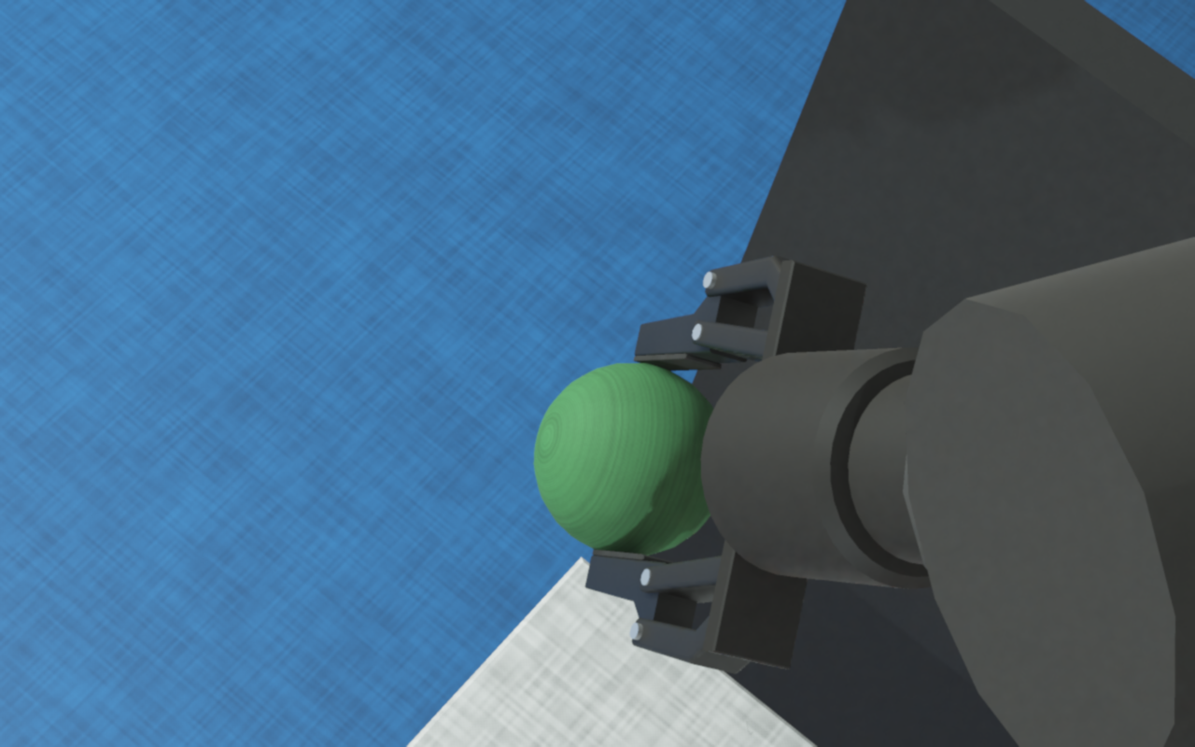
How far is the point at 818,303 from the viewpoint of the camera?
0.65 m

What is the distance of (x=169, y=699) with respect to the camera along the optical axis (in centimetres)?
156.0

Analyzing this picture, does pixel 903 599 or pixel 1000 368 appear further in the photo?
pixel 903 599

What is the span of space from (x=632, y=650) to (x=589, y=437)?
213 mm

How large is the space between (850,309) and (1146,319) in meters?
0.21

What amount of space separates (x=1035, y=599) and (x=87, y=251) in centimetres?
131.1

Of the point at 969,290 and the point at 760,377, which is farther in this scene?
the point at 969,290

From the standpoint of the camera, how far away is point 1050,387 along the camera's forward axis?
44.7cm

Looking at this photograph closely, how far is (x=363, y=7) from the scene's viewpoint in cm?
184.1

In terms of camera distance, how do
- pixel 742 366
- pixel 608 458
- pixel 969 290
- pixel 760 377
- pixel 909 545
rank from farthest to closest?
pixel 742 366, pixel 969 290, pixel 608 458, pixel 760 377, pixel 909 545

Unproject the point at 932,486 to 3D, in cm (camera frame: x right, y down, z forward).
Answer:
(6.8, 2.3, 50.5)

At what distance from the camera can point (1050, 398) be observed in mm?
448

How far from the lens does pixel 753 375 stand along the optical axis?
0.63 metres

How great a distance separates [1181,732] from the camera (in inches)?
17.32

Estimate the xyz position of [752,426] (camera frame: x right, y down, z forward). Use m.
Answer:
(0.038, 0.013, 0.610)

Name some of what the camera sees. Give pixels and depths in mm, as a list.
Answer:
- ball (625,458): 697 mm

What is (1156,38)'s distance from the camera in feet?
6.39

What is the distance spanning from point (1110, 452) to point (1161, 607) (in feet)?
0.09
